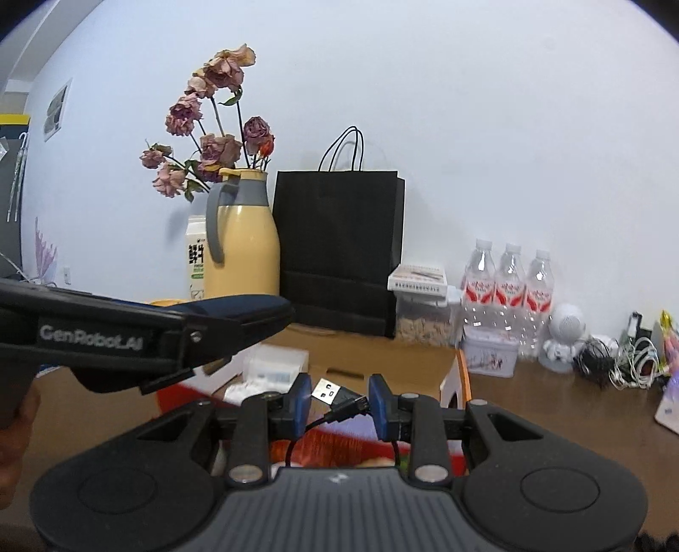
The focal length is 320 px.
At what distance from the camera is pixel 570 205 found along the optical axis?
493 millimetres

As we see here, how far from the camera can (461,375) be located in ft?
1.156

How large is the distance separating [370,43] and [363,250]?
50.4cm

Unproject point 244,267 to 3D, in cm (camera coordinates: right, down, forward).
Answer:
(-15.3, -6.1, 48.5)

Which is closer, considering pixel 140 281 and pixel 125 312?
pixel 125 312

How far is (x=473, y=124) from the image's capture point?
0.523m

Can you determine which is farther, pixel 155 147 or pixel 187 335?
pixel 155 147

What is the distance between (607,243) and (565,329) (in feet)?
0.728

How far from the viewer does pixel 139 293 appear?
952 mm

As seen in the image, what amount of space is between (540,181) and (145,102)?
1209mm

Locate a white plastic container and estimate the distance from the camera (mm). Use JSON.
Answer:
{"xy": [276, 364], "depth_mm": 414}

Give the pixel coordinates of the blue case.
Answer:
(238, 306)

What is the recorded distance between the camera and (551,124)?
461mm

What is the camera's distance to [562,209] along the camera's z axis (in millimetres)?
502

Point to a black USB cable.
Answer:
(337, 397)

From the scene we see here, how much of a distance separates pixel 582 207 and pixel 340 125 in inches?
21.61

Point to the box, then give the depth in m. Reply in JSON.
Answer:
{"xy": [382, 361], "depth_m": 0.453}

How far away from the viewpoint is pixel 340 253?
1.869ft

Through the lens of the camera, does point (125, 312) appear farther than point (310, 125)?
No

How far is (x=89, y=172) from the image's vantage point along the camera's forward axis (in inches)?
37.41

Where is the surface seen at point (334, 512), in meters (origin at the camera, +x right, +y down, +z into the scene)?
(-0.001, 0.035, 0.046)
